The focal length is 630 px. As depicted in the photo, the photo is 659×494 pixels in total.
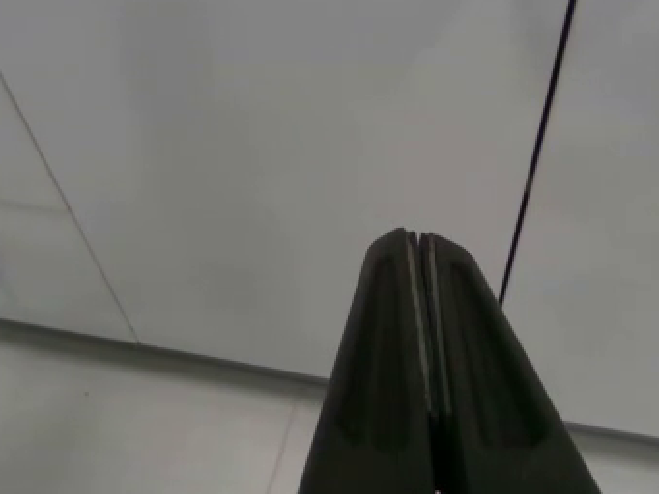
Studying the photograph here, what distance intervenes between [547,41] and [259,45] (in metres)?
0.178

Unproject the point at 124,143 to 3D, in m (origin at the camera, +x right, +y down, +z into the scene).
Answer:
(-0.159, -0.080, 0.511)

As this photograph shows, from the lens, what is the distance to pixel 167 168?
20.45 inches

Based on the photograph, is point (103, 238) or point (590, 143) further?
point (103, 238)

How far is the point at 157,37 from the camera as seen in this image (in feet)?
1.410

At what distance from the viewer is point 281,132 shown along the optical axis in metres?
0.465

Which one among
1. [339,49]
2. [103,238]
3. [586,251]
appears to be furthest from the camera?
[103,238]

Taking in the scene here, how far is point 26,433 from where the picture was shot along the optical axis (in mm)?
793

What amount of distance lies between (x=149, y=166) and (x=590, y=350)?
0.423m

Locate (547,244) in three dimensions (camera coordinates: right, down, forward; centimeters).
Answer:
(17.2, -0.2, 49.1)

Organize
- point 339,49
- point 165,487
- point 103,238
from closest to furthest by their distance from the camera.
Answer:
point 339,49 < point 103,238 < point 165,487

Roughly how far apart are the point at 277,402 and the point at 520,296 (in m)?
0.383

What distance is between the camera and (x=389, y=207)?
1.624 ft

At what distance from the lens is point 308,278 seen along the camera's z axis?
0.583 meters

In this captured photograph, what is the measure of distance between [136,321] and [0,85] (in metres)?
0.296

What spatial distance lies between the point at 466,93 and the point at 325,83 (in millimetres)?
93

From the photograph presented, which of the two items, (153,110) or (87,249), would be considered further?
(87,249)

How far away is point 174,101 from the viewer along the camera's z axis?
467 mm

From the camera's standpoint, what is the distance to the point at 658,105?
383 mm

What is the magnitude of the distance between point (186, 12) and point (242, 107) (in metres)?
0.073

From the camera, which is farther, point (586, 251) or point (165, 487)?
point (165, 487)

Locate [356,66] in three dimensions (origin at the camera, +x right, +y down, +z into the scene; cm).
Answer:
(1.8, -11.5, 41.1)

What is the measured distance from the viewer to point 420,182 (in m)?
0.470
